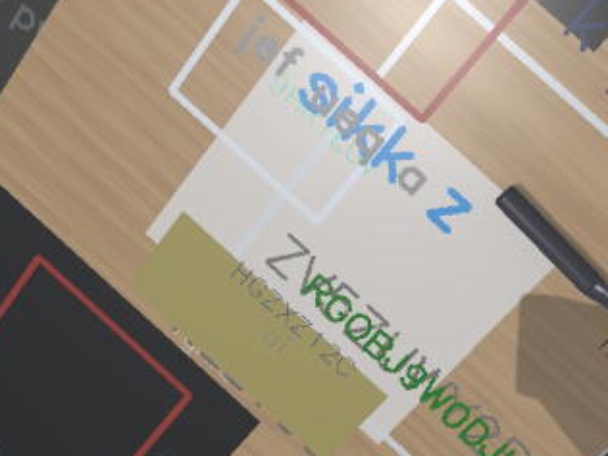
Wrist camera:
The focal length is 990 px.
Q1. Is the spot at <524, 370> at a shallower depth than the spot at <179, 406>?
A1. yes

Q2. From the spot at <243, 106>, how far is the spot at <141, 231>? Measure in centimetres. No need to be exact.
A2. 4 centimetres

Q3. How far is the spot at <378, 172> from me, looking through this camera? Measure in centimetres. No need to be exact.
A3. 22 centimetres

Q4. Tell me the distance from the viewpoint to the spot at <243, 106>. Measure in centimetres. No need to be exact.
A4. 23 centimetres

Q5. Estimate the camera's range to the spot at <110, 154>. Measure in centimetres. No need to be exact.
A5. 24 centimetres

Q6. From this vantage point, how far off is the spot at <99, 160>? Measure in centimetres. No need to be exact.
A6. 25 centimetres

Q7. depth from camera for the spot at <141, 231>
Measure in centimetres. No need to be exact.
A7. 25 centimetres

